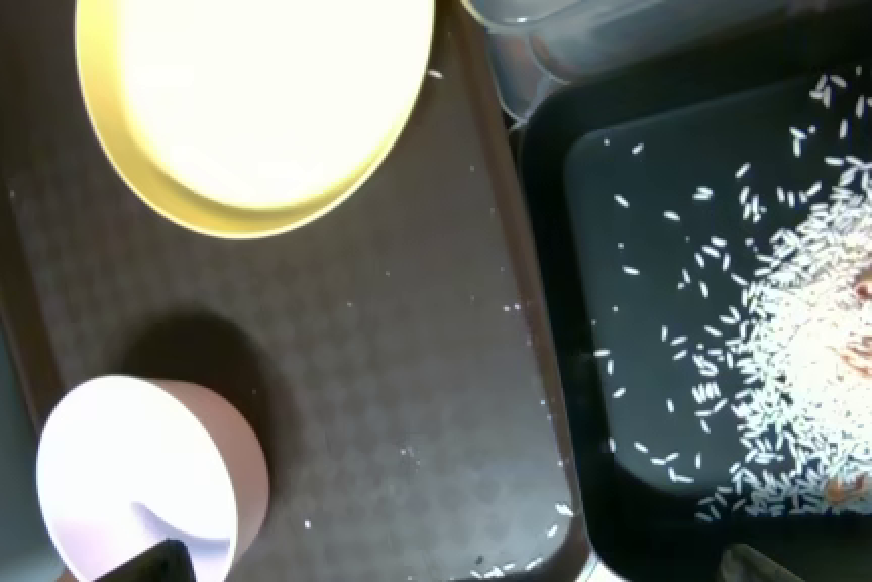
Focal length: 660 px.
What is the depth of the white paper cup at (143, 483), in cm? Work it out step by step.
True size ≈ 12.1 cm
Edges: (38, 464), (266, 507)
Apparent size = √((266 - 38)² + (507 - 464)²) = 232 px
Depth = focal length × true size / apparent size = 660 × 12.1 / 232 = 34.4 cm
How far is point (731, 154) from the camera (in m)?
0.248
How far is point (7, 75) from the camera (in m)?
0.357
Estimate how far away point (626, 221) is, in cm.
26.4
